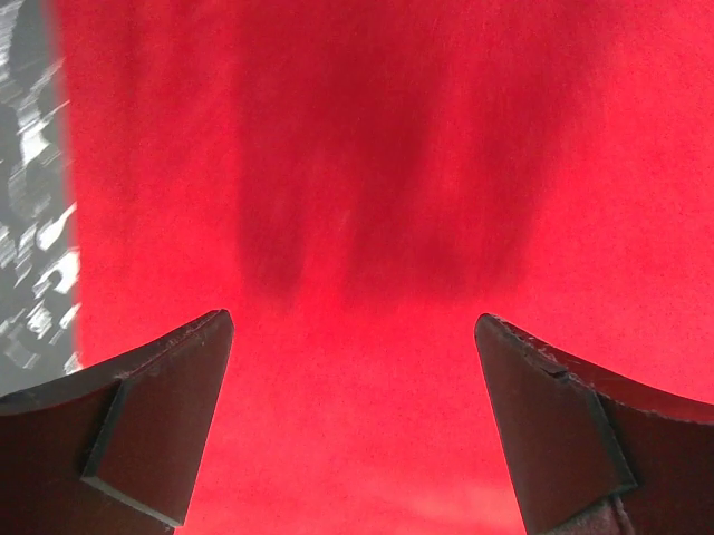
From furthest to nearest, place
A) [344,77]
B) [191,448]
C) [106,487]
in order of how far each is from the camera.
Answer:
[344,77] > [191,448] > [106,487]

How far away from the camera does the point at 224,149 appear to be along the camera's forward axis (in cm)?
15.5

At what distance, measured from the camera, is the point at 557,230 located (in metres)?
0.16

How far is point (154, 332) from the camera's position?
0.19 metres

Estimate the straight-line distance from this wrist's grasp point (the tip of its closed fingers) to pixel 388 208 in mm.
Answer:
46

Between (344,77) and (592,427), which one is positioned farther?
(344,77)

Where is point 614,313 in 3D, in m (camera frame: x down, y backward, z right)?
(0.017, -0.177, 0.105)

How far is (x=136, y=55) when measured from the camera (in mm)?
143

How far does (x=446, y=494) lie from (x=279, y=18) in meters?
0.23

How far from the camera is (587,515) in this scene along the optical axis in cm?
8.2

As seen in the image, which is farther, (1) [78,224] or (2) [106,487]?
(1) [78,224]

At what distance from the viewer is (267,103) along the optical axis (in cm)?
14.8

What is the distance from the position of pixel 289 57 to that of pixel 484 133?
0.07m

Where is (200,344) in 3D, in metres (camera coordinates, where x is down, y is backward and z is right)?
(0.021, -0.122, -0.045)

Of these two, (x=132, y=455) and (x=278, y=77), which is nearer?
(x=132, y=455)

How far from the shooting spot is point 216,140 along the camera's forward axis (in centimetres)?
15.3

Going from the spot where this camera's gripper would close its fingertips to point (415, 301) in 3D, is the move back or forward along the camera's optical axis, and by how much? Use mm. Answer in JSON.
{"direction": "forward", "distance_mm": 28}

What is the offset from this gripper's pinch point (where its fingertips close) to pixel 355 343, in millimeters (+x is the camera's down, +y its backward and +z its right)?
(12, -38, 0)

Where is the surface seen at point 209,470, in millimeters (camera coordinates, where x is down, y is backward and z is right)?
(102, -220, -76)

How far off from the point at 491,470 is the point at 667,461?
0.17 metres

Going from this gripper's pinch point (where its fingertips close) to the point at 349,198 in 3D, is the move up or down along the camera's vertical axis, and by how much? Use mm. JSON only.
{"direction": "up", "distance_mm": 46}

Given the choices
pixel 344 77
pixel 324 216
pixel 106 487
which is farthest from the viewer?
pixel 324 216

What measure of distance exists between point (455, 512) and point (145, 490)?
186mm

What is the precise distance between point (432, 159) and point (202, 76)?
0.08 metres

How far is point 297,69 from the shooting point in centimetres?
14.3

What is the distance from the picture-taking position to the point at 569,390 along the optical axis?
0.09 m

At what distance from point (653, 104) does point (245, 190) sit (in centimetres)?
14.4
